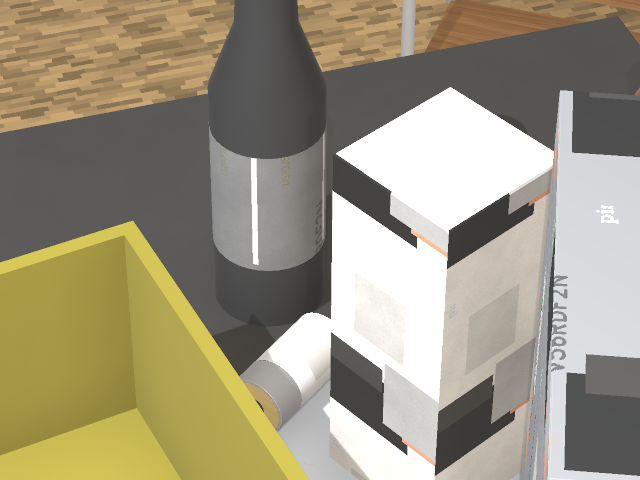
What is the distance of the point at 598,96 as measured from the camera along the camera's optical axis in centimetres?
86.0

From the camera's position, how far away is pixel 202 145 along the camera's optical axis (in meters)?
1.27

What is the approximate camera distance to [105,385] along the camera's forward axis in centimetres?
107.9

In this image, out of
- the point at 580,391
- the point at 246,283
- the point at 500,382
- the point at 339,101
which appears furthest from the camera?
the point at 339,101

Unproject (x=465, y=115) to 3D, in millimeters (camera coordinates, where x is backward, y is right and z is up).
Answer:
(-970, 66, 56)

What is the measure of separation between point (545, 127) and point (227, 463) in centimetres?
38.9

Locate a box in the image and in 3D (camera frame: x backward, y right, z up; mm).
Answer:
(436, 294), at (-937, 51, -24)

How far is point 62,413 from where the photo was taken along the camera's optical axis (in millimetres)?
1077

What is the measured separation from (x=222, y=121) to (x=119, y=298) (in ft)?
0.34

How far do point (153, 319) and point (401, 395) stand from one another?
0.12 meters

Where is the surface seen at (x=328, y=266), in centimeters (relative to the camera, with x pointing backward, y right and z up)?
(-118.8, 0.5, -1.5)

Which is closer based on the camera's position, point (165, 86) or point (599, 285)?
point (599, 285)

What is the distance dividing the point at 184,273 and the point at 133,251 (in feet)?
0.55

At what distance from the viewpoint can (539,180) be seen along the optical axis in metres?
0.94

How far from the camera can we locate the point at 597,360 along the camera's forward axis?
0.75 m

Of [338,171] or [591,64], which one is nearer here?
[338,171]

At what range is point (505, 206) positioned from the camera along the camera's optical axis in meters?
0.93

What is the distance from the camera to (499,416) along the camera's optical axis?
3.359ft
